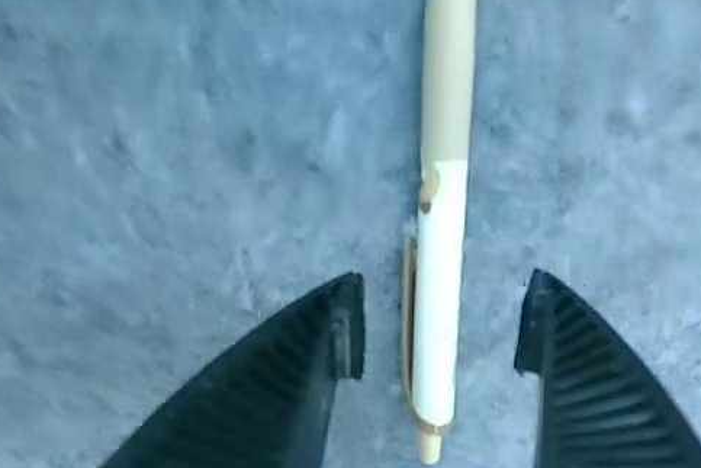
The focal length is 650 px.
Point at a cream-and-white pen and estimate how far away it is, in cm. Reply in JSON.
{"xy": [444, 156], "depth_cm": 14.9}
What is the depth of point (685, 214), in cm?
15.9
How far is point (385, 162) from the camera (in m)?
0.157
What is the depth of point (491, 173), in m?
0.157
